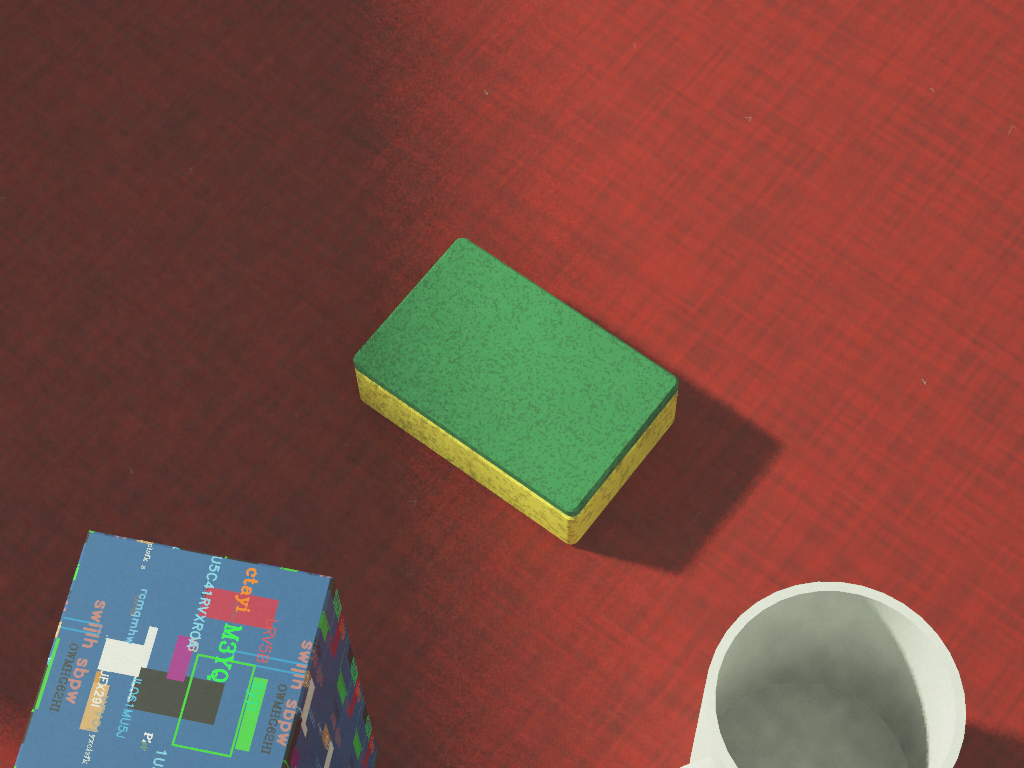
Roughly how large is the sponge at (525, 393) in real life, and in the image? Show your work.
Physical size ≈ 10.2 cm
Edge pixels: (399, 305), (634, 469)
Size in pixels = sqrt((634 - 399)^2 + (469 - 305)^2) = 287 px
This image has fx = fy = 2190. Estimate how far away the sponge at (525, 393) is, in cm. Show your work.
Depth = focal length * physical size / size in pixels = 2190 * 10.2 / 287 = 77.8 cm
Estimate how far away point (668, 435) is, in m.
0.788
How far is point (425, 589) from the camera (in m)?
0.764
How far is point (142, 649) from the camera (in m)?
0.579
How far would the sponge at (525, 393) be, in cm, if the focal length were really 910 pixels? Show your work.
Depth = focal length * physical size / size in pixels = 910 * 10.2 / 287 = 32.3 cm
